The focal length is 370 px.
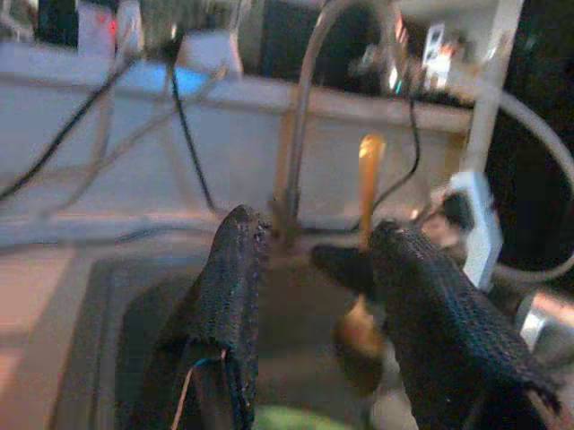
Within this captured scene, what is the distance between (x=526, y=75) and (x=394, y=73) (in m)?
0.315

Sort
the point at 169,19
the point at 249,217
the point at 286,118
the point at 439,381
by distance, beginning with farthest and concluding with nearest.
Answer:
the point at 286,118, the point at 169,19, the point at 249,217, the point at 439,381

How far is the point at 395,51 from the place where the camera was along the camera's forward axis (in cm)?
33.9

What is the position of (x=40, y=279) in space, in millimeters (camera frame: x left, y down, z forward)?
(266, 66, 382)

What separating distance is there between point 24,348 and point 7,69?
0.301 metres

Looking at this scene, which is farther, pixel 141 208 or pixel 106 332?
pixel 141 208

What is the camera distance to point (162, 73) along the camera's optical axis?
44.5 cm

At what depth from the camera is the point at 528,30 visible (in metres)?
0.516

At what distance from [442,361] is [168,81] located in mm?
469

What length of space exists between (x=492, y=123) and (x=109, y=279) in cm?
59.1

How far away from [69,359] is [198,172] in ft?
0.813

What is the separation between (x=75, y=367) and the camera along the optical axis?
26.6 cm

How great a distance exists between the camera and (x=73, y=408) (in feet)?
0.759

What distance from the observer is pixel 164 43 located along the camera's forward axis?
1.498 ft

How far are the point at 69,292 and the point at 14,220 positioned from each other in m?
0.149

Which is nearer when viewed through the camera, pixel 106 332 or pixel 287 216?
pixel 106 332

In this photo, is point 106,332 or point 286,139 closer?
point 106,332

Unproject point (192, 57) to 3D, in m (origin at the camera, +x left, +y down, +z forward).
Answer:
(0.122, -0.200, 0.446)

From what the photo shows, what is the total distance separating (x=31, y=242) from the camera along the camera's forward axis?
1.463 ft

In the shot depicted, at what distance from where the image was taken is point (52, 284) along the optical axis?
1.237ft

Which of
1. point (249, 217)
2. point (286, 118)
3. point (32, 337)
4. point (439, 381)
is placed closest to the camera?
point (439, 381)

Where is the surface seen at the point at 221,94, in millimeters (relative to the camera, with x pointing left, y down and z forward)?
(93, -168, 489)

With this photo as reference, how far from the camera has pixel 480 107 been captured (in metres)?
0.585
